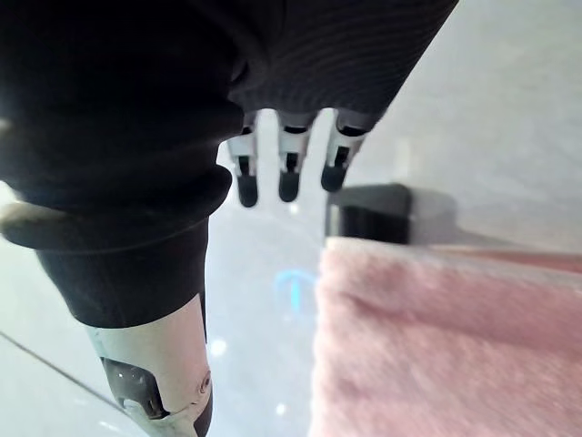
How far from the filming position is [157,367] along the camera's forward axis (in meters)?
0.075

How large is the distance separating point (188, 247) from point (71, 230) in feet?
0.076

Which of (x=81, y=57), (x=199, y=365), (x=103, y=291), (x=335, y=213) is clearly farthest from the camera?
(x=335, y=213)

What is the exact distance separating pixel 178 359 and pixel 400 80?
0.339 ft

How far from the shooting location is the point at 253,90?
0.077 metres

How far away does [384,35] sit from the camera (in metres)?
0.062

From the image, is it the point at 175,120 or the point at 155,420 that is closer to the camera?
the point at 175,120

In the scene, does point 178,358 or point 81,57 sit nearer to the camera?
point 81,57

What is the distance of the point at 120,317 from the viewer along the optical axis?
0.067m

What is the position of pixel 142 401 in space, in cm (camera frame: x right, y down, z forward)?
(-3.9, 4.9, 7.8)

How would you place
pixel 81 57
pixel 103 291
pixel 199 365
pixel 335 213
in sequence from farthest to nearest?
pixel 335 213, pixel 199 365, pixel 103 291, pixel 81 57

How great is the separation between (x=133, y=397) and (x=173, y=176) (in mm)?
65

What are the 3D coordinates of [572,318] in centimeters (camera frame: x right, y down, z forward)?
(18.3, 5.7, 16.8)

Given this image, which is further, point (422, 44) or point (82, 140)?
point (422, 44)

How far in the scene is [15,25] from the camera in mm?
36

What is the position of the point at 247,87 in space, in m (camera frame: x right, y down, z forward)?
(-0.009, -0.037, 0.073)

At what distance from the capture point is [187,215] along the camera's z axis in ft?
0.198

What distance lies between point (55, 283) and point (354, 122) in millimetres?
104

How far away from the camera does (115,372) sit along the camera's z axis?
7.5 centimetres

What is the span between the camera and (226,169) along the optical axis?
70 millimetres

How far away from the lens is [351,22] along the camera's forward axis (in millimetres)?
59

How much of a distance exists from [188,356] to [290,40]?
0.087 metres
